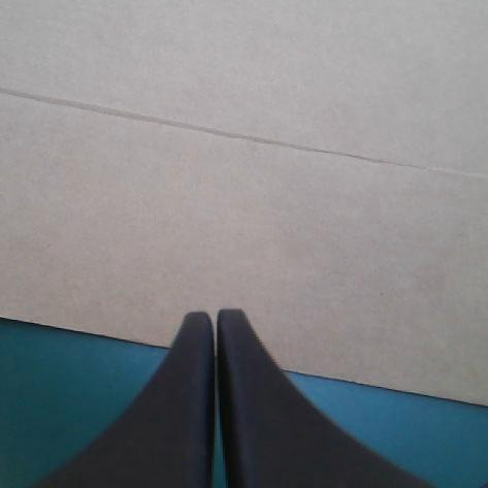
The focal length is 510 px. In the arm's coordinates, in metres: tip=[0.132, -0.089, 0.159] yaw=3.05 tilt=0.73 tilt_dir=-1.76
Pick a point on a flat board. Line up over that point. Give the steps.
Flat board: at (216, 200)
Spot straight below the gripper: (197, 373)
Error right in the picture ≈ 0.009 m
Error up in the picture ≈ 0.074 m
Picture right, in the arm's axes = (cos(yaw), sin(yaw)) = (cos(3.05), sin(3.05)) = (-0.996, 0.091)
Picture up, in the arm's axes = (-sin(yaw), cos(yaw)) = (-0.091, -0.996)
Move = error right × picture right + error up × picture up = 0.009 × (-0.996, 0.091) + 0.074 × (-0.091, -0.996) = (-0.016, -0.073) m
Target = tip + move = (0.132, -0.089) + (-0.016, -0.073) = (0.116, -0.162) m
Length of the move = √((-0.016)² + (-0.073)²) = 0.075 m
Lined up before the move (within 0.02 m)? 0.075 ≥ 0.02, so no
